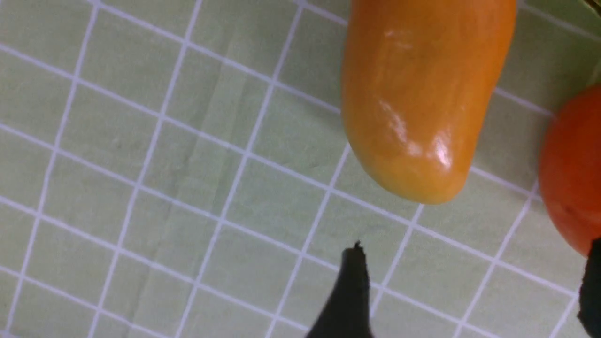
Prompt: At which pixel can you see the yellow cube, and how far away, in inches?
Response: Not in frame.

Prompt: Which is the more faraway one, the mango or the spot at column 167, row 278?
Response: The spot at column 167, row 278.

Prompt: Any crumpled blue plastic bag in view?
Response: No.

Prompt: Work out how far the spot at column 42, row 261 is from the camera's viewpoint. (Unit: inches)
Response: 9.7 in.

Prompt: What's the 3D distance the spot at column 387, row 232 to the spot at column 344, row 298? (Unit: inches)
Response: 5.8 in.

